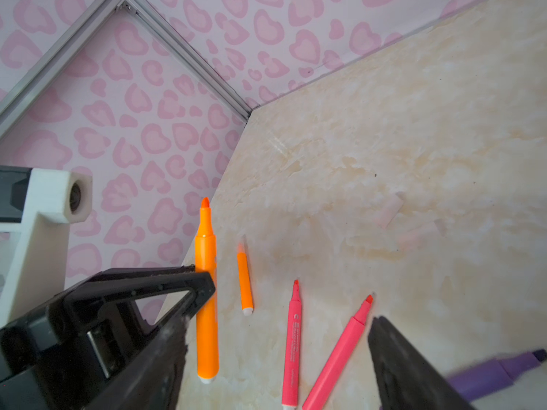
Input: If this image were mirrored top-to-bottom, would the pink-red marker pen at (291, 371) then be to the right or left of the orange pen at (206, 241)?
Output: right
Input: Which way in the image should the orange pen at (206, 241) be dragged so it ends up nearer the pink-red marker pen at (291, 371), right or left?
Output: right
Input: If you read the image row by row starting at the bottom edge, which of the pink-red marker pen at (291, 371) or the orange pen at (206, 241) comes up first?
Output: the pink-red marker pen
